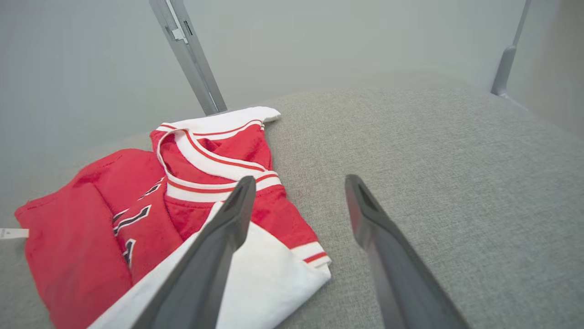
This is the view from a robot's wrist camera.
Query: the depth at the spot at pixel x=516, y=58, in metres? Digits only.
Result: 0.704
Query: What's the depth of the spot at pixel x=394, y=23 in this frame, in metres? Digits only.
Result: 0.631
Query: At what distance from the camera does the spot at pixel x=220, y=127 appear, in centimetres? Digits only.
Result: 29.3
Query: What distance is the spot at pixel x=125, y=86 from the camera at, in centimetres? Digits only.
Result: 64.1
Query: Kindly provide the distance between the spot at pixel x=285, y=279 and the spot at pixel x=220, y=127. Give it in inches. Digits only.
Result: 8.5
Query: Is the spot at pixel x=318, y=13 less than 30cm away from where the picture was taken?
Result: No
